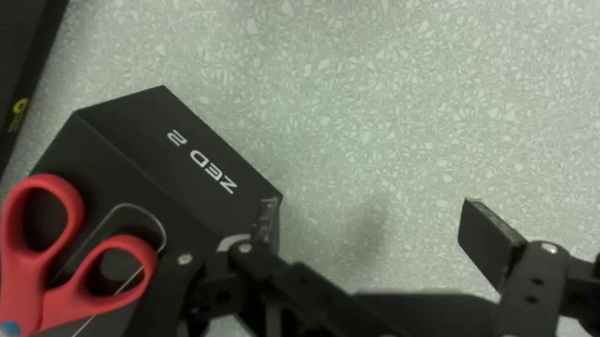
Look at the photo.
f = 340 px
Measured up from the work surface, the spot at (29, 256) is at 8.3cm.
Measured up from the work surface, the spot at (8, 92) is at 1.7cm.
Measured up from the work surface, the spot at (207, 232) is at 7.3cm.
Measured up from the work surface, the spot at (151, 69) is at 0.0cm.
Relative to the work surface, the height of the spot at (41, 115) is 0.0cm.
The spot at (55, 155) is 7.5cm above the work surface.
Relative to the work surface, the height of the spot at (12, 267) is 8.5cm.
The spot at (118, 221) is 7.5cm above the work surface.
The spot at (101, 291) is 7.5cm above the work surface.
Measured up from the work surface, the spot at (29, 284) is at 8.5cm.
